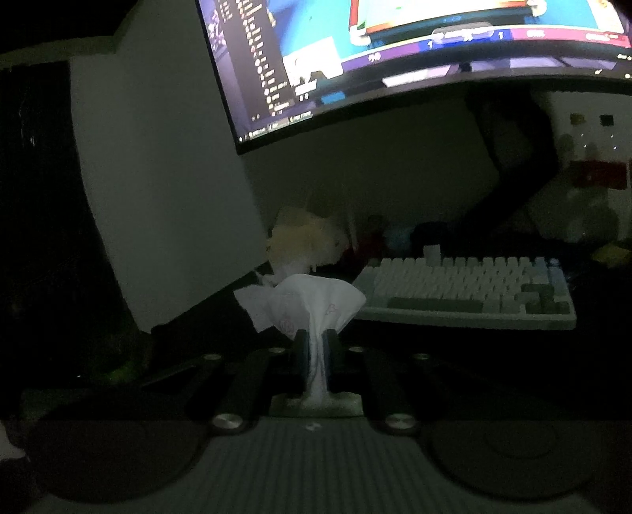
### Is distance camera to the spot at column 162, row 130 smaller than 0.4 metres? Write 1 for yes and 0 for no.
0

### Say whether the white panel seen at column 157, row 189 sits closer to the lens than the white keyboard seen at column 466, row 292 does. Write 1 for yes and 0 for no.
0

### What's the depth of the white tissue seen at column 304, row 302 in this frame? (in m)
Approx. 0.138 metres

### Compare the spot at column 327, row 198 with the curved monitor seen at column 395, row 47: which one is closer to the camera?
The curved monitor seen at column 395, row 47

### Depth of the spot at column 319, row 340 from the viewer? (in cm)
Approx. 11.7 centimetres

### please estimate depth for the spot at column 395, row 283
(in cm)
Approx. 39.8 centimetres

